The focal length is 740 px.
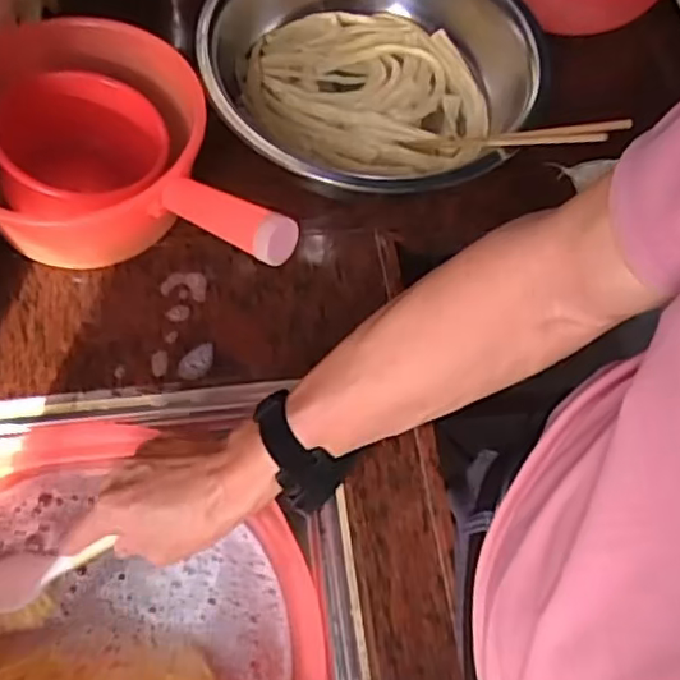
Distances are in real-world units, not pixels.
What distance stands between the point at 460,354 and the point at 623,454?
118 millimetres

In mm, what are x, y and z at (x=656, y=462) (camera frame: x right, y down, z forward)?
(126, 48, 311)

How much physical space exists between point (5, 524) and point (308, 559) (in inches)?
9.49

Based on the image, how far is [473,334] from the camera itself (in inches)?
16.90

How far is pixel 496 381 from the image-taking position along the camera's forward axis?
0.456 meters

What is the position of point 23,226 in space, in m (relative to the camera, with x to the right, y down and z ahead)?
(-0.237, -0.085, 0.543)

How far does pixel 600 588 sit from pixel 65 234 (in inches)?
17.01

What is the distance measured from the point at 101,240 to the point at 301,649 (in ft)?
1.141

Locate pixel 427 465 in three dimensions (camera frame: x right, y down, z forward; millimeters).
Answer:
(68, 96, 601)

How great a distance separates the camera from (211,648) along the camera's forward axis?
583 mm

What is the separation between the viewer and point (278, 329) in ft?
2.144

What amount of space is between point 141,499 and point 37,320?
0.212m

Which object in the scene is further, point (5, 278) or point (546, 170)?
point (546, 170)

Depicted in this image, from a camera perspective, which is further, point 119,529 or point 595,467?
point 119,529

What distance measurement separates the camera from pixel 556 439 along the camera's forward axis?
0.425 m

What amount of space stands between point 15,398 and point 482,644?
0.396 m

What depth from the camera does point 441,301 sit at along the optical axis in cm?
43.0

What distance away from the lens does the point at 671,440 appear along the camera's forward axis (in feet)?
0.974

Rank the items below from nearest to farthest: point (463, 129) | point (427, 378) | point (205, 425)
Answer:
1. point (427, 378)
2. point (205, 425)
3. point (463, 129)

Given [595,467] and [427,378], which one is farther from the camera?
[427,378]

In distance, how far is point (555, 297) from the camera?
407mm

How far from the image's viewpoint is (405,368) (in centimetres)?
44.6

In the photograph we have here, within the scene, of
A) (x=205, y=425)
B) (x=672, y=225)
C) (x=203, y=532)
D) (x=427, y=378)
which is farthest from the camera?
(x=205, y=425)
